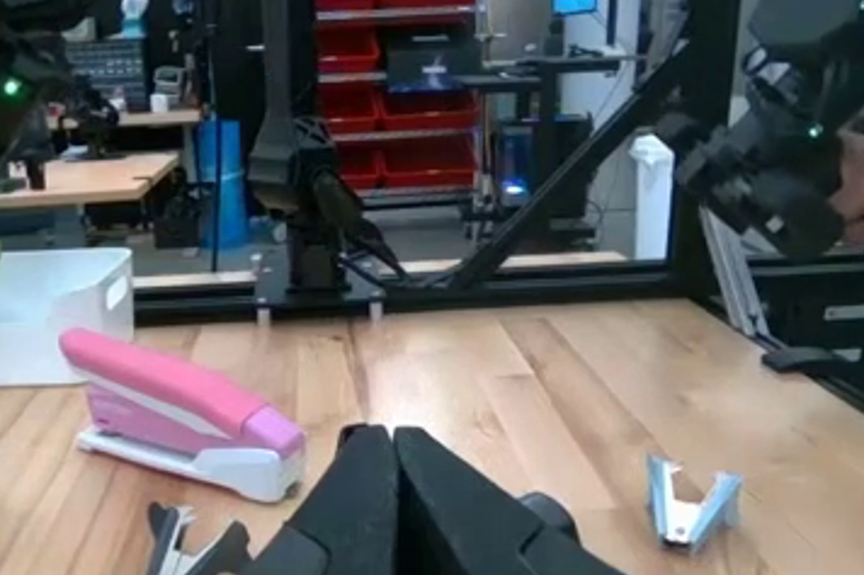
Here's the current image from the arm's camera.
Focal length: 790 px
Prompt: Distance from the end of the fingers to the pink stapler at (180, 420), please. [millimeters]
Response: 378 millimeters

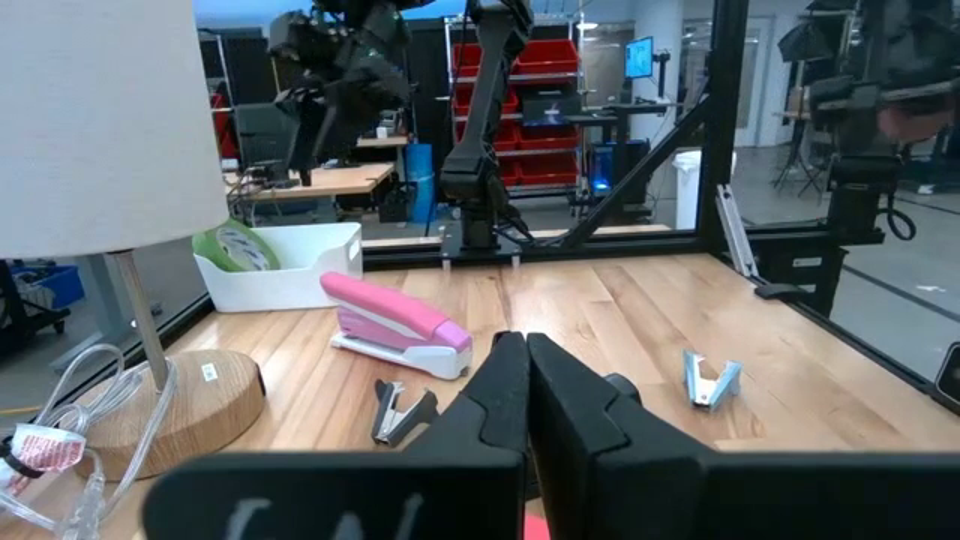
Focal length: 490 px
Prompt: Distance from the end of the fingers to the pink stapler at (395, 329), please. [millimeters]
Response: 378 millimeters

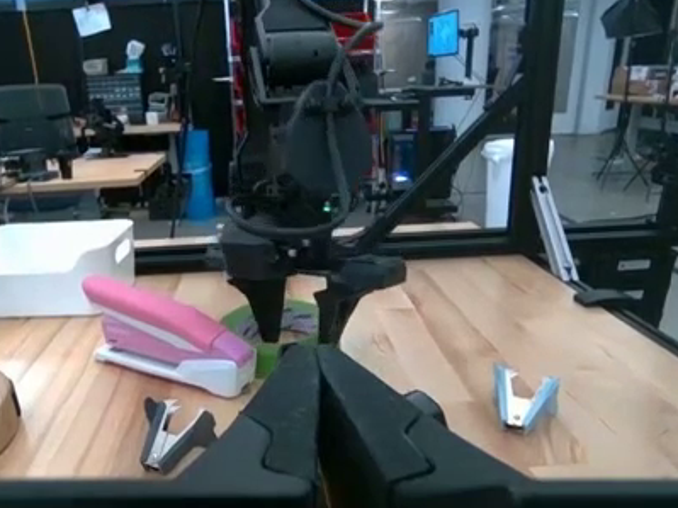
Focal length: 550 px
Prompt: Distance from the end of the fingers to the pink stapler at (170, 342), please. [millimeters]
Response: 377 millimeters

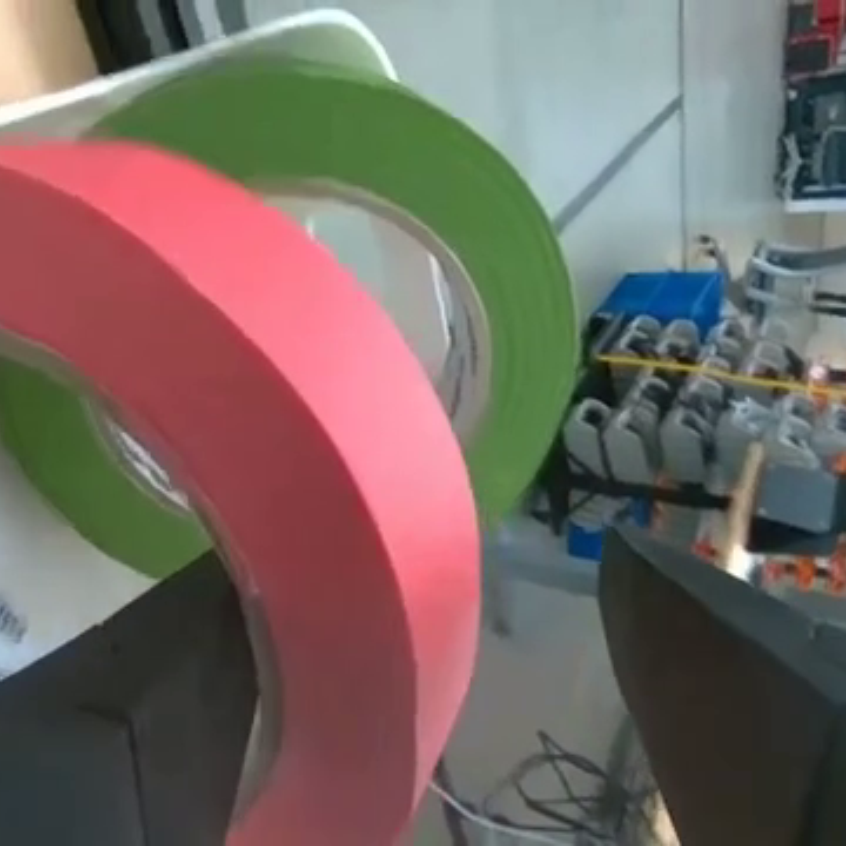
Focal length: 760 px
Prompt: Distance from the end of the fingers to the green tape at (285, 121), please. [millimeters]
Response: 79 millimeters

